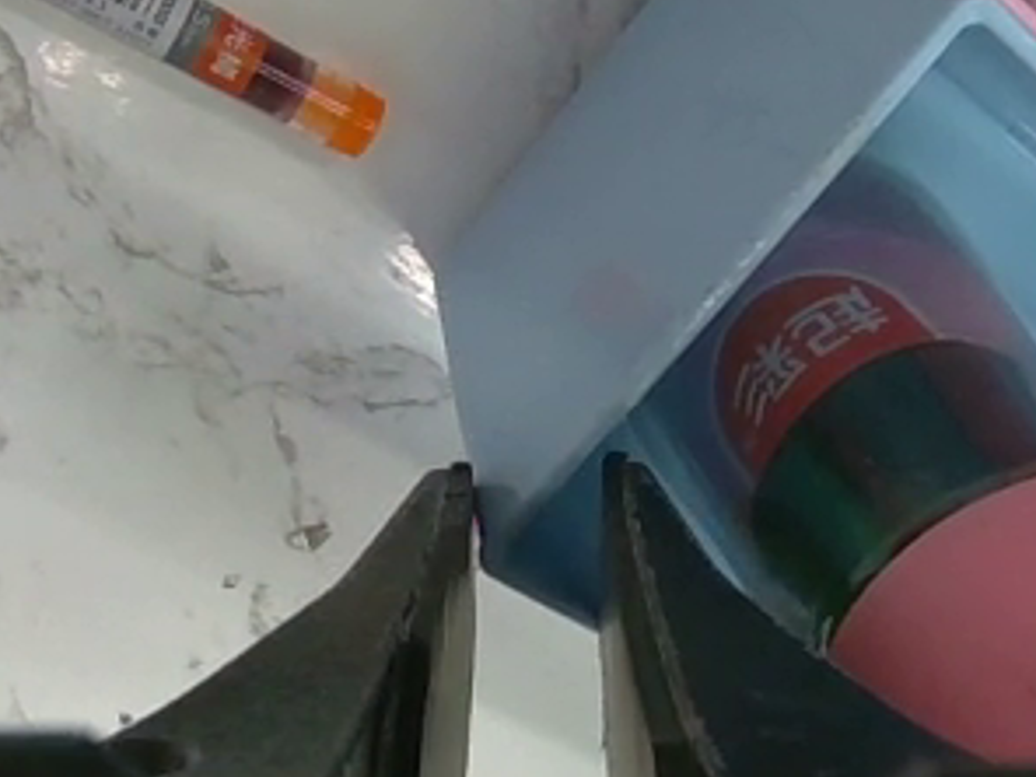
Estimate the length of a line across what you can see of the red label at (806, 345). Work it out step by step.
Physical size: about 2.2 cm
Opposite edges: (719, 415), (878, 289)
Apparent size = sqrt((878 - 719)^2 + (415 - 289)^2) = 203 px
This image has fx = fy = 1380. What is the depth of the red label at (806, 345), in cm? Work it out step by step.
Distance from the camera = focal length * physical size / apparent size = 1380 * 2.2 / 203 = 15.0 cm
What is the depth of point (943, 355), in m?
0.136
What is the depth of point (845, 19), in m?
0.138
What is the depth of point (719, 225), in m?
0.137
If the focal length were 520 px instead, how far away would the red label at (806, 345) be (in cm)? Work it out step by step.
Distance from the camera = focal length * physical size / apparent size = 520 * 2.2 / 203 = 5.6 cm
